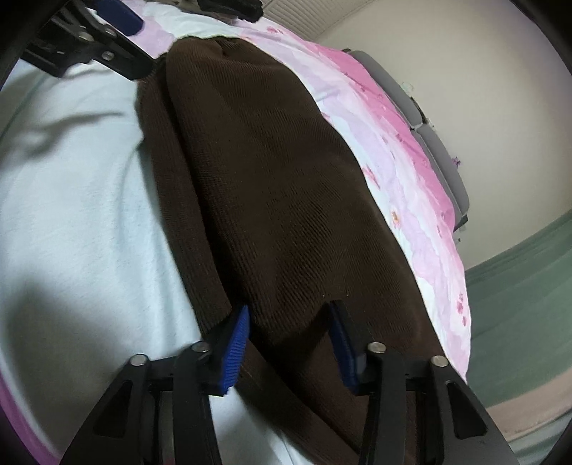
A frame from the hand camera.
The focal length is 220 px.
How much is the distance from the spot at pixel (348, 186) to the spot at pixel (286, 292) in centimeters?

9.4 centimetres

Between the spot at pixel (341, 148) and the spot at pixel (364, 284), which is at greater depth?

the spot at pixel (341, 148)

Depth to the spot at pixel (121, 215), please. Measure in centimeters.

7.6 centimetres

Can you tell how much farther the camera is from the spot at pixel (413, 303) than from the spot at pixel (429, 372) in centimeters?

8.8 centimetres

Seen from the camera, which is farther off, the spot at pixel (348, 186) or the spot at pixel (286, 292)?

the spot at pixel (348, 186)

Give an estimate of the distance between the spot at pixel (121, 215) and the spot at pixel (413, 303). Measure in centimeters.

19.3 centimetres

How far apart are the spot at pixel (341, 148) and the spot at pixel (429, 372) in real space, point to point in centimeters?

17.0 centimetres

